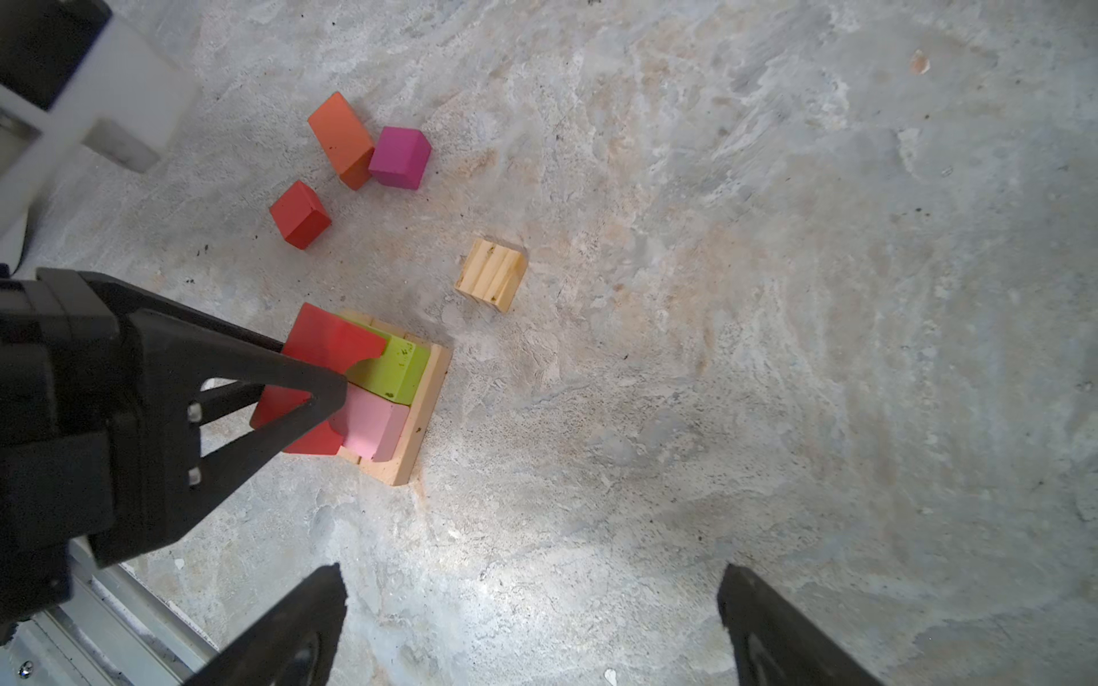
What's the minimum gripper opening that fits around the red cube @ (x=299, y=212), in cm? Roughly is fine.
3 centimetres
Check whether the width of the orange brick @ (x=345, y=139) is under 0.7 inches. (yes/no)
no
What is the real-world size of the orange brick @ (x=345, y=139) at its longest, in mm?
63 millimetres
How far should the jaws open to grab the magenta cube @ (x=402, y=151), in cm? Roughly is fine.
3 centimetres
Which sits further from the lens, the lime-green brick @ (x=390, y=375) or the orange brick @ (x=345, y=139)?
the orange brick
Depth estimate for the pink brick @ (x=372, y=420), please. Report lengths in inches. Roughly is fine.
8 inches
